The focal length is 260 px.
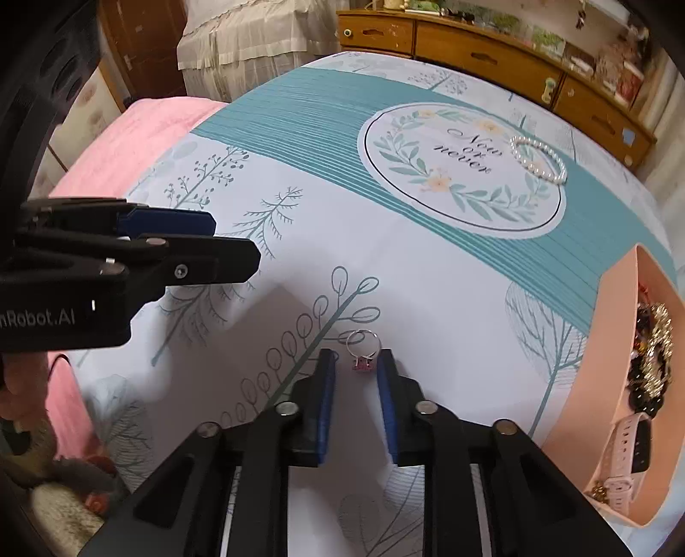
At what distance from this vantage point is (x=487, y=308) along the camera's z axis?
137 mm

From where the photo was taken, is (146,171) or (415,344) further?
(146,171)

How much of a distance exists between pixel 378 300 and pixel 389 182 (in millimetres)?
94

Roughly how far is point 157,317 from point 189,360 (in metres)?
0.05

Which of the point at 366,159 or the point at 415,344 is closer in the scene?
the point at 415,344

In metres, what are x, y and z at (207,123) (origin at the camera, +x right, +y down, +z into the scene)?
(-0.198, -0.231, 0.257)

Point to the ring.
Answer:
[363,349]

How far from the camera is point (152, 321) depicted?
0.476ft

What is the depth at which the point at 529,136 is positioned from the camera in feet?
0.71

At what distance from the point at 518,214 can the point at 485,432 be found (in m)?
0.17

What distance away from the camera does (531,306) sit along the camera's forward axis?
136 mm

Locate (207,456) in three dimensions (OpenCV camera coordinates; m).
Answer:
(-0.041, 0.045, 0.054)

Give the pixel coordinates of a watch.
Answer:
(629,454)

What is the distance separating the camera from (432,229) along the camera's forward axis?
0.527 feet

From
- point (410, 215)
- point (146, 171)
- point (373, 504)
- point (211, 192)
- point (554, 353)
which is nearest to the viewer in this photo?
point (373, 504)

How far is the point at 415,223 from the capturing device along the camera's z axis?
0.16 m

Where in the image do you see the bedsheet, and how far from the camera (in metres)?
(428,279), 0.147 metres

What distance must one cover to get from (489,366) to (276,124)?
0.960 ft

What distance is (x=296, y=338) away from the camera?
0.14 m

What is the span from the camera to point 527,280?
5.63 inches
